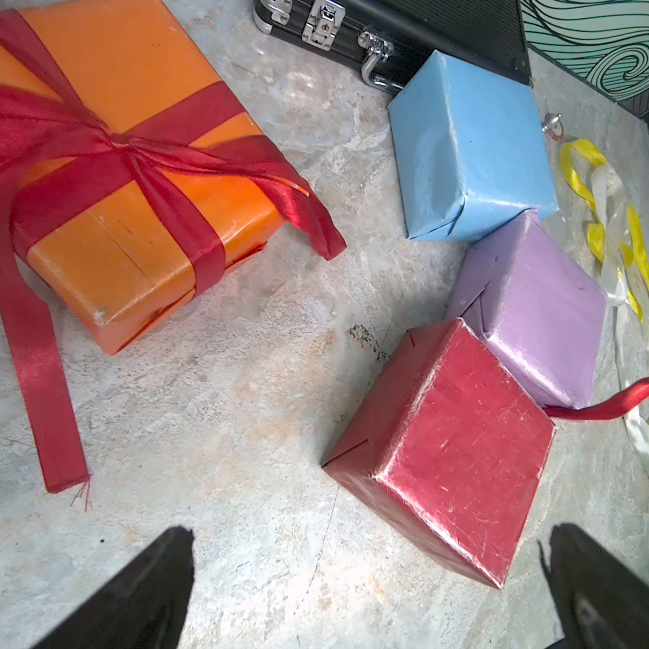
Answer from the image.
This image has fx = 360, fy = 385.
Which vertical way does the arm shift, in its camera's picture, to aim straight at the light blue box @ [470, 147]?
Answer:
up
Which vertical way does the arm shift, in its camera's picture, to aim straight at the tied red bow @ [121, 147]?
Answer:
up
Which vertical way does the arm shift, in its camera's picture, to aim straight at the orange box @ [127, 50]?
Answer:
up
Can you tell me the distance from the gripper's fingers to the glossy red box @ [443, 450] in cm? Roughly is fine.
Answer:
about 16 centimetres
Is the lilac gift box @ [532, 315] inside 10 centimetres of the manipulator's finger tips?
Answer:
no
What is the lateral distance, with direction, from the gripper tips to the tied red bow @ [121, 147] in cm? Roughly is fine.
Answer:
left: 12 centimetres
Left/right offset of the light blue box @ [470, 147] with respect to the end effector in cm? Roughly is fine.
Answer:
right: 9 centimetres
